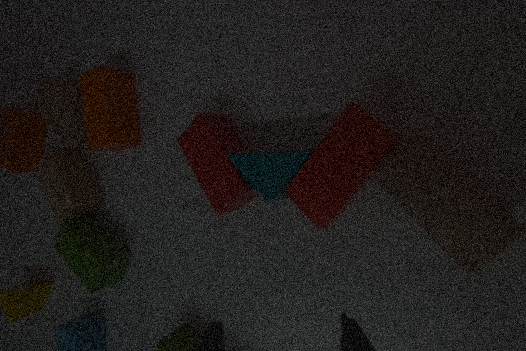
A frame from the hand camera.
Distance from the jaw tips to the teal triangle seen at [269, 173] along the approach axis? 3.8 inches.
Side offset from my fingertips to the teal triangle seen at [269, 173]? Left by 0.5 inches.
